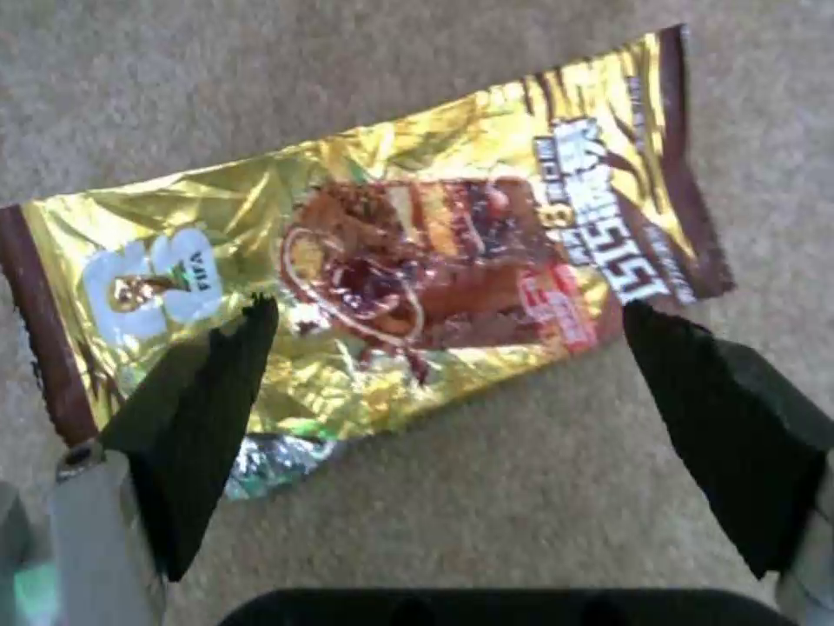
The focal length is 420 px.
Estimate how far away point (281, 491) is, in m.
0.125
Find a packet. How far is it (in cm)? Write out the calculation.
Location: (459, 246)
Opposite edges: (41, 375), (700, 196)
Size in pixels = √((700 - 41)² + (375 - 196)²) = 683 px
Physical size ≈ 22.5 cm
Distance = focal length · physical size / size in pixels = 420 · 22.5 / 683 = 13.8 cm
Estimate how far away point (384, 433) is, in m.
0.132
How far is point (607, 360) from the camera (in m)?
0.142
